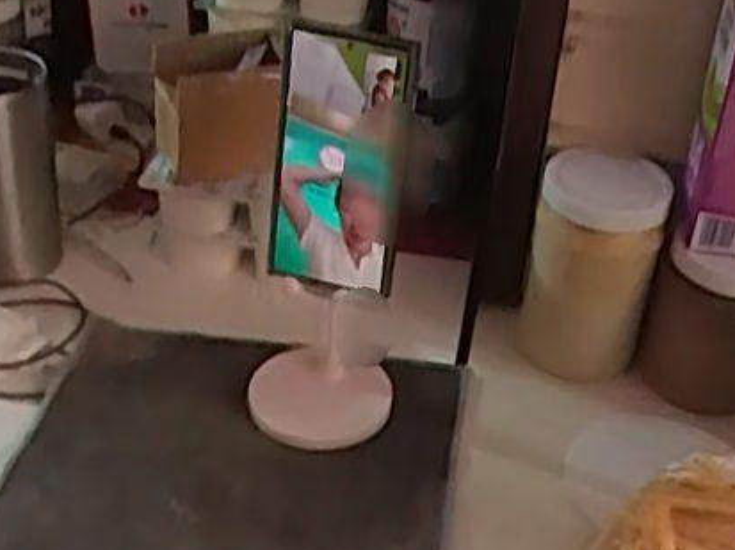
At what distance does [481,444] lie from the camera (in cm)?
75.2

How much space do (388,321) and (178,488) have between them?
20.3cm

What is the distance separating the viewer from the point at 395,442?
0.749m

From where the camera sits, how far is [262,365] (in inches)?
30.47

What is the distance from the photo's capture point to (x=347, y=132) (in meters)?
0.674

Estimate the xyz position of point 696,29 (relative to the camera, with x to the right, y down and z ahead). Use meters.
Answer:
(0.253, -0.189, 0.848)

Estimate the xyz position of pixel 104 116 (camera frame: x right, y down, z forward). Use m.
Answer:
(-0.235, -0.142, 1.029)

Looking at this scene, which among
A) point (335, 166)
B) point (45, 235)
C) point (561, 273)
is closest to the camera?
point (335, 166)

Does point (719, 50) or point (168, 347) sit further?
point (168, 347)

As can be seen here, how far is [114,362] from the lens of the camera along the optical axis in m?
0.795

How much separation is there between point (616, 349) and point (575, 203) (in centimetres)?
13.6

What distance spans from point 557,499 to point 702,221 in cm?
20.3

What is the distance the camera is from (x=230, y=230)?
0.867 meters

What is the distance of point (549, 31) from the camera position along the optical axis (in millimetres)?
905

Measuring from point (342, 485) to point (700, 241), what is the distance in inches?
11.18

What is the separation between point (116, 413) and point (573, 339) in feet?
1.059

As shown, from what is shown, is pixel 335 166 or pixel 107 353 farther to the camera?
pixel 107 353

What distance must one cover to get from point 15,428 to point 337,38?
0.330 m

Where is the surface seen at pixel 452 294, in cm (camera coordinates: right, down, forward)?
(6.8, 1.6, 90.6)

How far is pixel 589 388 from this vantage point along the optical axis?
82.4 centimetres

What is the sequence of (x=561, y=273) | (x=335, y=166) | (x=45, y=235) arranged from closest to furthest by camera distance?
(x=335, y=166) < (x=561, y=273) < (x=45, y=235)

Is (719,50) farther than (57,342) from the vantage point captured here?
No

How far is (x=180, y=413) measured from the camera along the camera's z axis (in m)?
0.768
